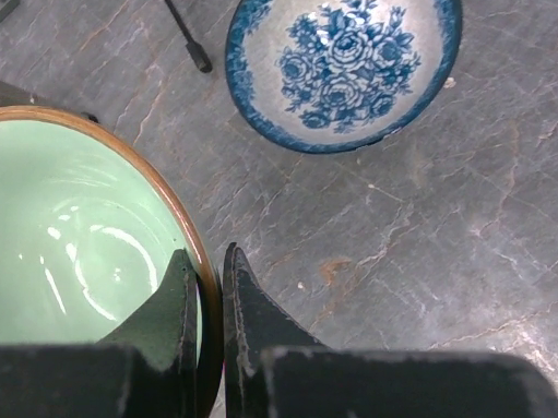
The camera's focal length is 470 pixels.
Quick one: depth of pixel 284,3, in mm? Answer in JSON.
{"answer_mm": 274}
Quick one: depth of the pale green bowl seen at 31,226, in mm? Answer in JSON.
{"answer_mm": 157}
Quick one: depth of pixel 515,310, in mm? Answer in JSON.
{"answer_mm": 256}
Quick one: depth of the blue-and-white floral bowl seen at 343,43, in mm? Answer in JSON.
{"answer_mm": 287}
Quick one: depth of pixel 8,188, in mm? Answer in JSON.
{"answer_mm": 147}
